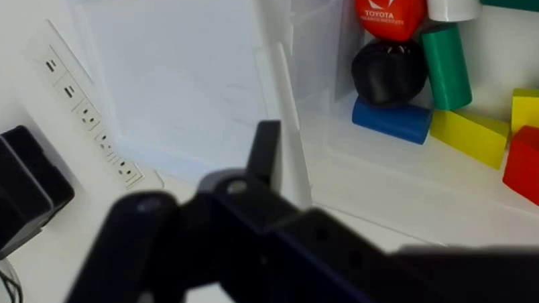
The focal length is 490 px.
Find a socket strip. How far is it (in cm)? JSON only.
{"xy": [58, 67], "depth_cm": 59.8}
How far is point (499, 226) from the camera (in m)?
0.395
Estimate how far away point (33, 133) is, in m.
0.663
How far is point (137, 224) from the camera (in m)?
0.101
